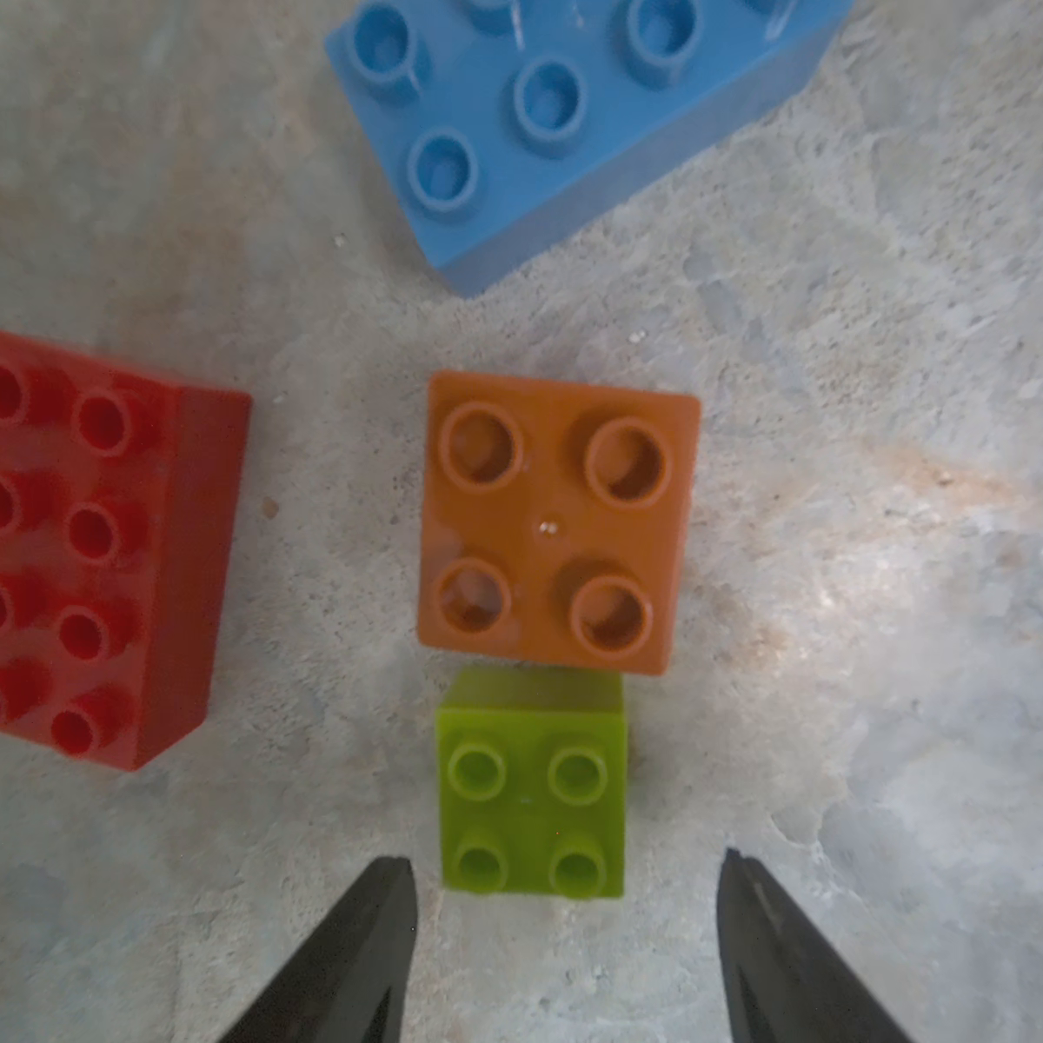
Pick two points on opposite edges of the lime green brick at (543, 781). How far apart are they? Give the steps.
Real span ≈ 2.9 cm
Endpoints: (438, 779), (626, 784)
Span in the image = √((626 - 438)² + (784 - 779)²) = 188 px
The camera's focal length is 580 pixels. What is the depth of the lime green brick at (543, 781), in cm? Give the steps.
Distance = focal length · real span / span in the image = 580 · 2.9 / 188 = 8.9 cm
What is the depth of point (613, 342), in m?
0.096
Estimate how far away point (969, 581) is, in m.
0.100
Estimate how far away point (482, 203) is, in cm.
8.0
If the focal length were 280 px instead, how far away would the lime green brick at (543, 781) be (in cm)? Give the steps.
Distance = focal length · real span / span in the image = 280 · 2.9 / 188 = 4.3 cm
